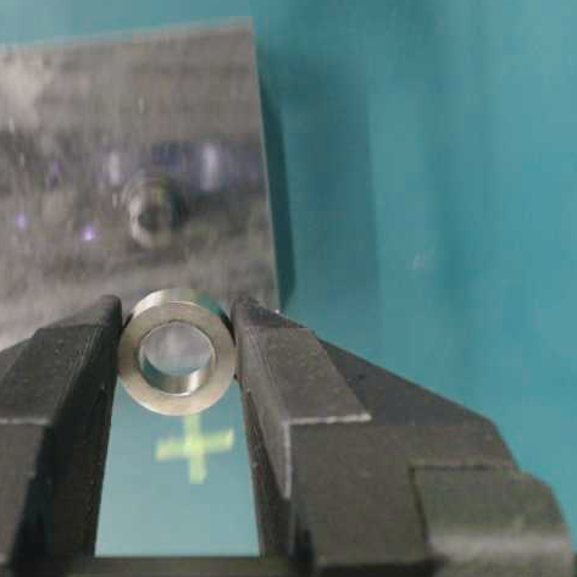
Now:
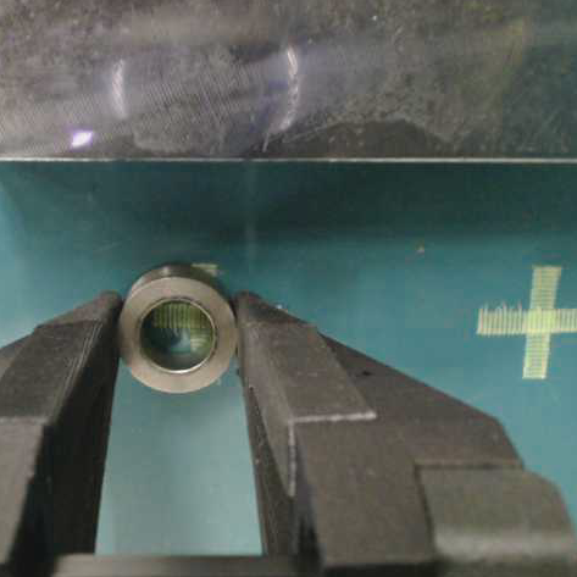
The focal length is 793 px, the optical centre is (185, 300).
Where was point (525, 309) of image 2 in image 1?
[183, 440]
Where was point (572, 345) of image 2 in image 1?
[217, 459]
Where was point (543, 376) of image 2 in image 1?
[202, 481]
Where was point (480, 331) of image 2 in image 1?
[159, 456]
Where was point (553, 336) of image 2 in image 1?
[205, 456]
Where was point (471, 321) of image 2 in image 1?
[152, 451]
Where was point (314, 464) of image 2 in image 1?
on the gripper
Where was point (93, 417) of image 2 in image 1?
on the gripper
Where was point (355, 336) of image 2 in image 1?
hidden
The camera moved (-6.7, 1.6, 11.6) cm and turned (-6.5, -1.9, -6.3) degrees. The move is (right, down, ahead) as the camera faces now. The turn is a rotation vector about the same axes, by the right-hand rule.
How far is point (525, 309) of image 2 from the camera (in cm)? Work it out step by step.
Match in image 1: (183, 440)
Lens distortion: small
Corrected for the turn = (183, 440) rotated by (6.5, 1.9, 6.3) degrees = (199, 349)
Shift in x = 199 - 525 = -326 px
Pixels from centre = 199 - 185 = 14 px
Depth = (focal length * move right - pixels from centre * move ahead) / shift = (793 * (-6.7) - 14 * 11.6) / (-326) = (-5313.1 - 162.4) / (-326) = -5475.5 / (-326) = 16.8 cm
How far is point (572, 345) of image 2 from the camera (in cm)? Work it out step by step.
Match in image 1: (217, 459)
Lens distortion: small
Corrected for the turn = (217, 459) rotated by (6.5, 1.9, 6.3) degrees = (230, 371)
Shift in x = 230 - 572 = -342 px
Pixels from centre = 230 - 185 = 45 px
Depth = (focal length * move right - pixels from centre * move ahead) / shift = (793 * (-6.7) - 45 * 11.6) / (-342) = (-5313.1 - 522) / (-342) = -5835.1 / (-342) = 17.1 cm
